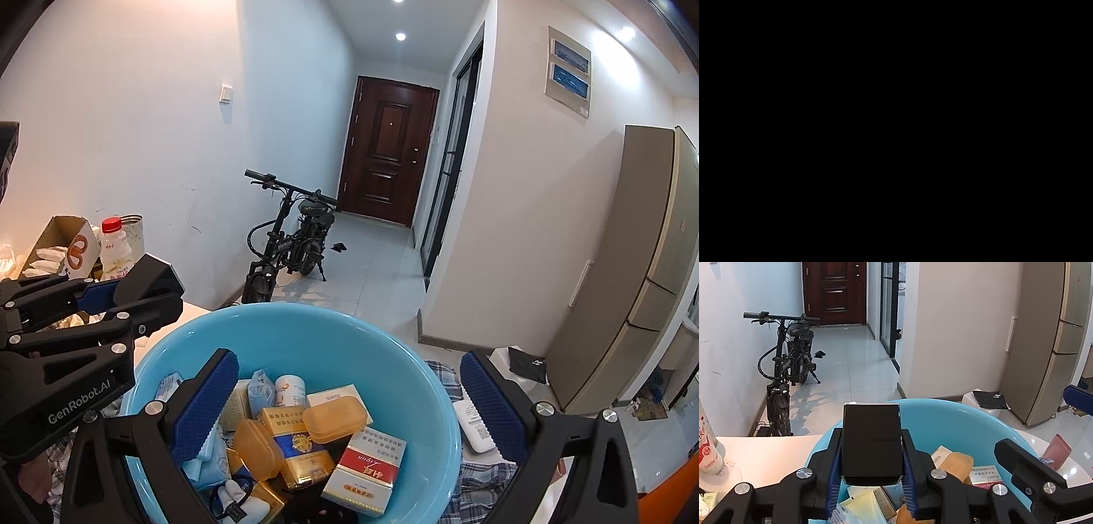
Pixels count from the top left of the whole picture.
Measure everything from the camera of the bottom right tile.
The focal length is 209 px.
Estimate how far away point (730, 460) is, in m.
0.338
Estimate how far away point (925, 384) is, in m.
1.651
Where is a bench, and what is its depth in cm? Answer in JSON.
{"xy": [768, 453], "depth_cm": 37.1}
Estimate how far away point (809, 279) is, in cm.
338.2
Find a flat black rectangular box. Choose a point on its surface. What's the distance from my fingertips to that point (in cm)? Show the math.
Where the fingertips would meet: at (868, 435), depth ≈ 13.1 cm
Flat black rectangular box: at (872, 442), depth ≈ 9.8 cm
Forward = object depth − fingertip depth = 9.8 − 13.1 = -3.3 cm
Right of the fingertips ≈ 0.2 cm
Down from the fingertips ≈ -0.5 cm
Total distance = √(forward² + right² + down²) = √((-3.3)² + 0.2² + (-0.5)²) = 3.3 cm
